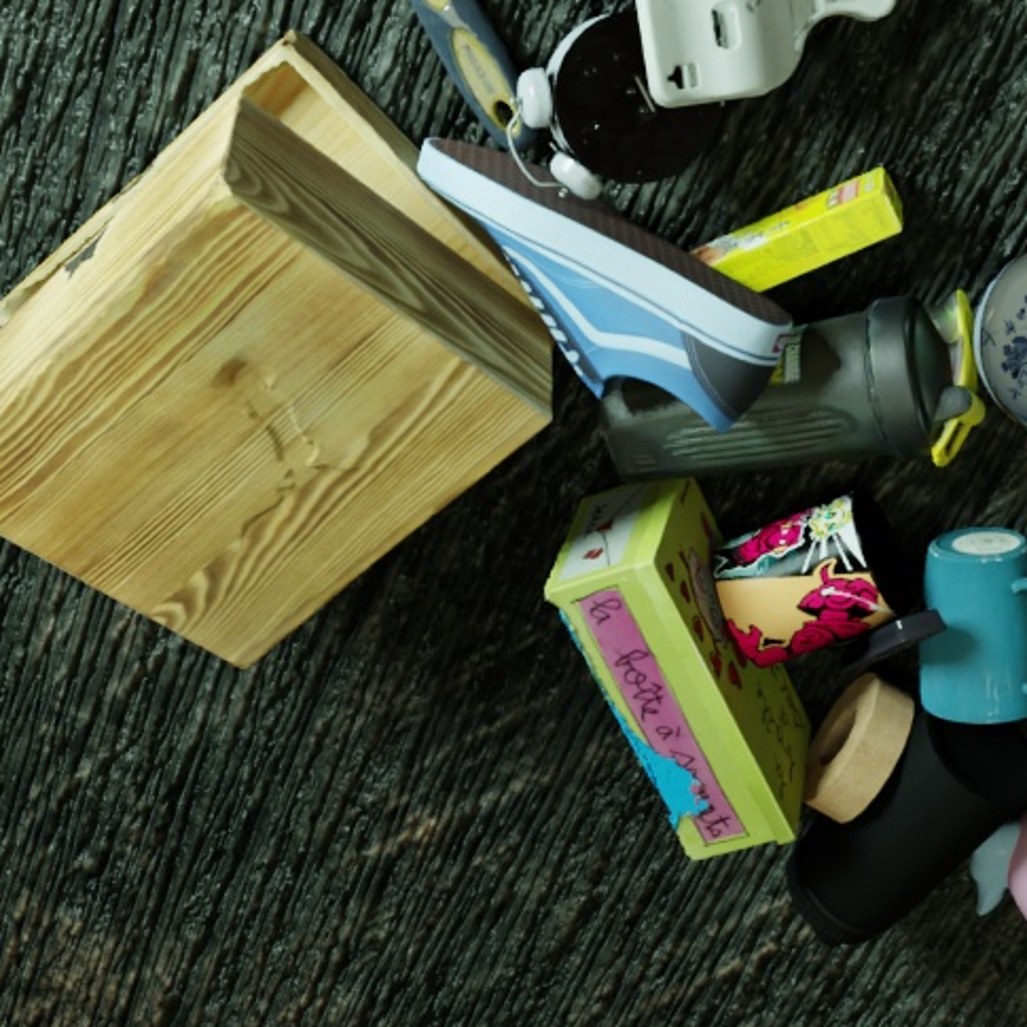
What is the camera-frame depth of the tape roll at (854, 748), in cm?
124.8
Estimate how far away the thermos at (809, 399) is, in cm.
114.4
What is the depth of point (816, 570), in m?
1.17
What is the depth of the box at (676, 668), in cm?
121.5
